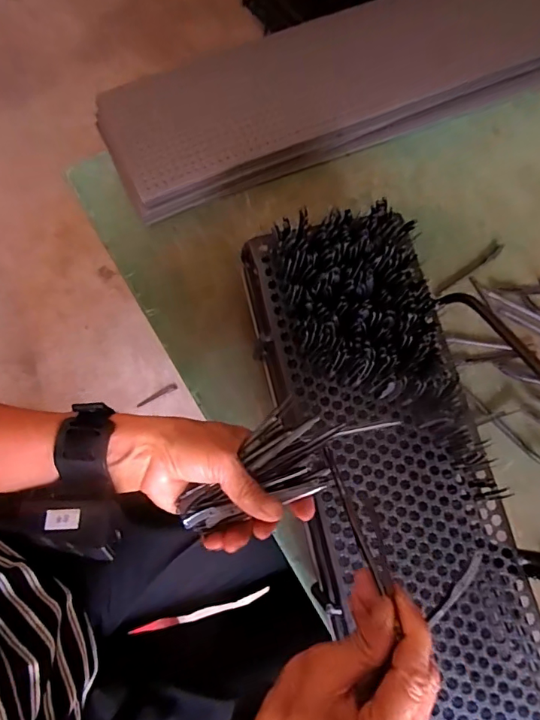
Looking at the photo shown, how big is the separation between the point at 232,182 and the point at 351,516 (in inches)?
14.45

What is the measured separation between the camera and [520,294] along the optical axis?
533mm

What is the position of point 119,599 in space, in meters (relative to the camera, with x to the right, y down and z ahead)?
(-0.143, 0.227, 0.450)

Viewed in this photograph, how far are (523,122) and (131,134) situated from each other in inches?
17.57

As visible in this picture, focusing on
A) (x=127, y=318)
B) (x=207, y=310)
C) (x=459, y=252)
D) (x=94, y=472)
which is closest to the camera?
(x=94, y=472)

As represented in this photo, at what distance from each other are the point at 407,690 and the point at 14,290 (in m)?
1.093

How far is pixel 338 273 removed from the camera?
15.34 inches

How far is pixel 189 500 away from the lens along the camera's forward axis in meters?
0.335

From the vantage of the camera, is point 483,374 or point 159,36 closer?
point 483,374

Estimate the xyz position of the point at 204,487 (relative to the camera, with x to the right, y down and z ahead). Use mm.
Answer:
(-46, 89, 336)

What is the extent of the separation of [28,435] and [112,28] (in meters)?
1.390

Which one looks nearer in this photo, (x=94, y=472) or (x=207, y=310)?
(x=94, y=472)

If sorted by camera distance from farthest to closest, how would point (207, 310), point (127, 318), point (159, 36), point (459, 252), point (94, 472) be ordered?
point (159, 36) → point (127, 318) → point (459, 252) → point (207, 310) → point (94, 472)

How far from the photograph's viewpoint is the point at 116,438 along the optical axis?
0.321 metres

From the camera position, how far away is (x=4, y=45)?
1.241m

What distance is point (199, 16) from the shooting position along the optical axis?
1333mm

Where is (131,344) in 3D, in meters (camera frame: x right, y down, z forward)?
(-0.307, -0.034, 1.064)

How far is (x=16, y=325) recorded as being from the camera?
1.049 meters

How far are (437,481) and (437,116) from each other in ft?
1.400

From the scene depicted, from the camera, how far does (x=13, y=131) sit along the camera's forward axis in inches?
45.91

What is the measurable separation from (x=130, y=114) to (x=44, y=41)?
1033 mm

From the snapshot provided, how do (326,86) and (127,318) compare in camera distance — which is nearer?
(326,86)

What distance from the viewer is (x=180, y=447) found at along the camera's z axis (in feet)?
1.024
